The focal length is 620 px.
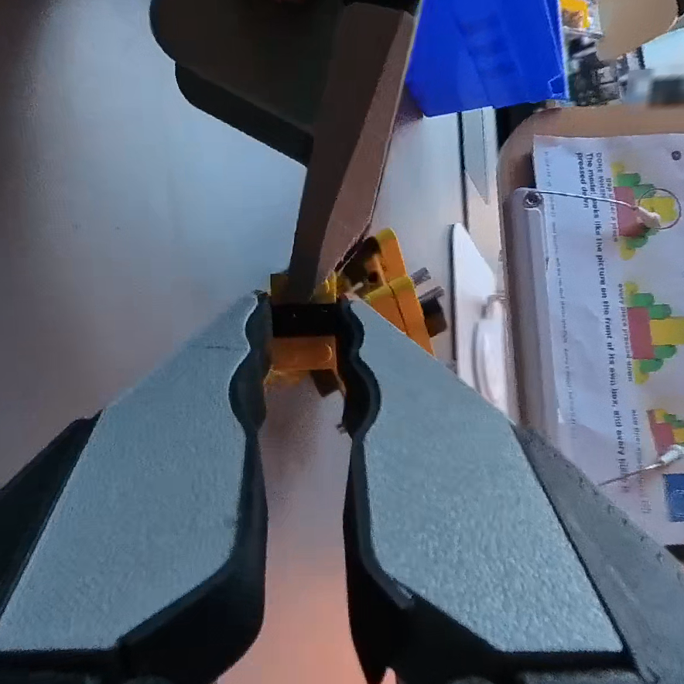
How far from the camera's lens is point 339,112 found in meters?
0.132

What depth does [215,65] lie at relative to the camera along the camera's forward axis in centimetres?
13.9

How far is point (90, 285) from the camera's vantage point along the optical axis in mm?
171

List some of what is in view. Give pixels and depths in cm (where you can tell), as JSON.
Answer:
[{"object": "small yellow-and-black Lego sub-assembly", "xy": [302, 336], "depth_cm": 14.9}, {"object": "wooden board", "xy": [678, 119]}]

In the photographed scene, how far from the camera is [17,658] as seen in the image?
0.198 ft

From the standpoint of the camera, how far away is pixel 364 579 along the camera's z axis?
0.074 metres

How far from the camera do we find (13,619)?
2.50 inches

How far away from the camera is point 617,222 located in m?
0.449
